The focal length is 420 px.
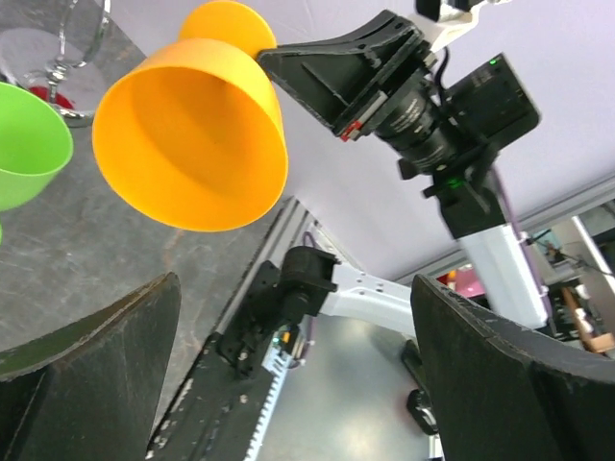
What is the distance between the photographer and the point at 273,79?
31.9 centimetres

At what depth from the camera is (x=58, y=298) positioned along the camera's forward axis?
0.43 metres

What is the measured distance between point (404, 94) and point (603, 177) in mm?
555

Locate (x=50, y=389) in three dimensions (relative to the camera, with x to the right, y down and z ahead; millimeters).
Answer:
(-44, 27, 70)

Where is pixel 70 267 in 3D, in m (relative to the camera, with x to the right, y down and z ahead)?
(-0.263, 0.041, 0.454)

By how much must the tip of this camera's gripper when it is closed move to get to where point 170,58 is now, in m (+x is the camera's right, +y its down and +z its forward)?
(-0.052, -0.089, 0.019)

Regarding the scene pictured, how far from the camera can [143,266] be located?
0.52 meters

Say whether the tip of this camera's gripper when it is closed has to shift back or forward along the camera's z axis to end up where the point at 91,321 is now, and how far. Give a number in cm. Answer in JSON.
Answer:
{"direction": "back", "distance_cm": 5.1}

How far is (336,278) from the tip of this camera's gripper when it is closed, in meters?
0.40

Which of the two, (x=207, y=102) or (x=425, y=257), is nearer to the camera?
(x=207, y=102)

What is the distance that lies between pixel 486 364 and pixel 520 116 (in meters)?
0.33

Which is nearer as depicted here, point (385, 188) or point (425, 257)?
point (385, 188)

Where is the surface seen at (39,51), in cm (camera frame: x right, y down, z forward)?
(-35.1, -23.4, 53.4)

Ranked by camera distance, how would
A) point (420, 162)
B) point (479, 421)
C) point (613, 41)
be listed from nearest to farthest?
point (479, 421) < point (420, 162) < point (613, 41)

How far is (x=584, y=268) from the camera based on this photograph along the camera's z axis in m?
0.89

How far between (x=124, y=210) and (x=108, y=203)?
0.02 meters

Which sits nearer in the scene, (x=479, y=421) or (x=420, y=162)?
(x=479, y=421)

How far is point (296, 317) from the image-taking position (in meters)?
0.56

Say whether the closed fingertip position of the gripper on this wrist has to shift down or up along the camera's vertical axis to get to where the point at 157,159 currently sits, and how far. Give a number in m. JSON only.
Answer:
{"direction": "up", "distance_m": 0.055}

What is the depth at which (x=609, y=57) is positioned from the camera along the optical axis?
602 millimetres

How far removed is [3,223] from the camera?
0.42 metres

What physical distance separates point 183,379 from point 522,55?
0.66 metres

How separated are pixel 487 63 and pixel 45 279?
0.47 meters

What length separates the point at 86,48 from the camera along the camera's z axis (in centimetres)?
62.5

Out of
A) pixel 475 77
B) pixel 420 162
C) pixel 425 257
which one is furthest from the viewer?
pixel 425 257

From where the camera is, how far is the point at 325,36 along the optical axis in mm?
683

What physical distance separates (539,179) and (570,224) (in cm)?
21.2
